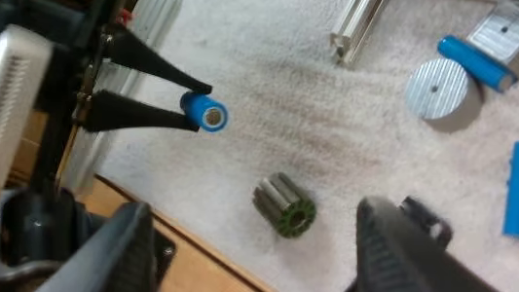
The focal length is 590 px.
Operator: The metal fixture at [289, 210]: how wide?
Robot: about 38 mm
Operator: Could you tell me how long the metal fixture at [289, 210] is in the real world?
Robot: about 55 mm
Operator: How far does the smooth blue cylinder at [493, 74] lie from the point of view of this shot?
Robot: about 428 mm
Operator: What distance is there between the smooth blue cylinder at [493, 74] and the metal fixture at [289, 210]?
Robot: about 187 mm
